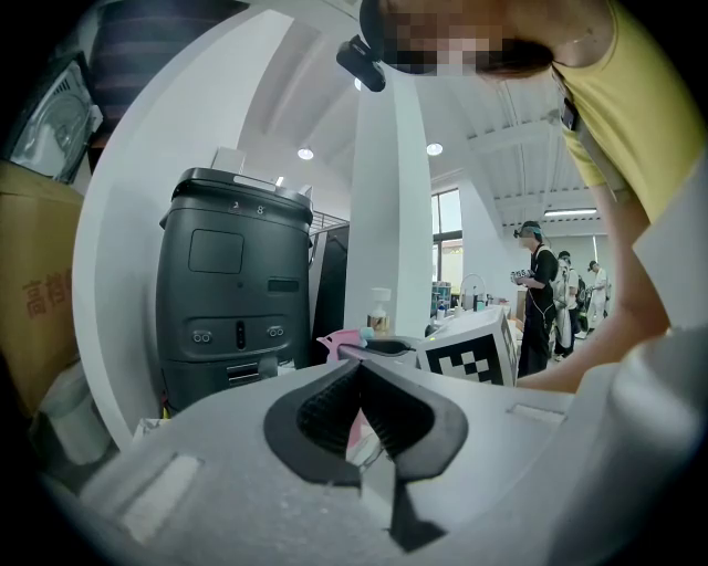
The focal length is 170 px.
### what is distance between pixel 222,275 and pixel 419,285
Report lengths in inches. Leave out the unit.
23.4

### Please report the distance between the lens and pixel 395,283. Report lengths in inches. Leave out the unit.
17.4

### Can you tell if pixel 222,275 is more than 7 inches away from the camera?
Yes

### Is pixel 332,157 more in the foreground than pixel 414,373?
No

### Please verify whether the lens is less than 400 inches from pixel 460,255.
Yes

